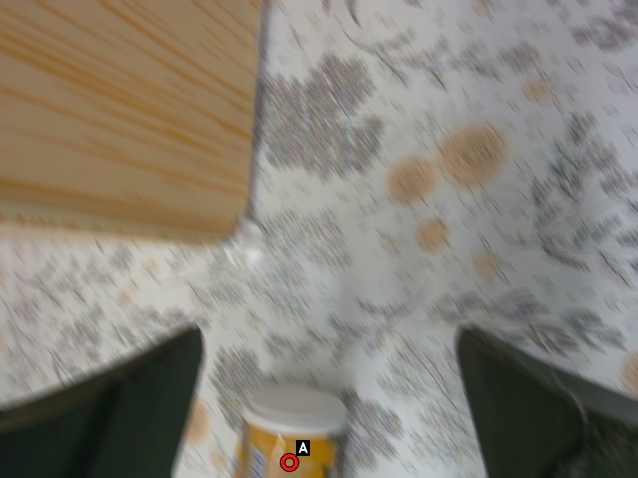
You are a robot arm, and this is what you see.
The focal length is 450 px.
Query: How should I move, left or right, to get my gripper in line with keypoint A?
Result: left
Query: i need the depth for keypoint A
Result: 25.1 cm
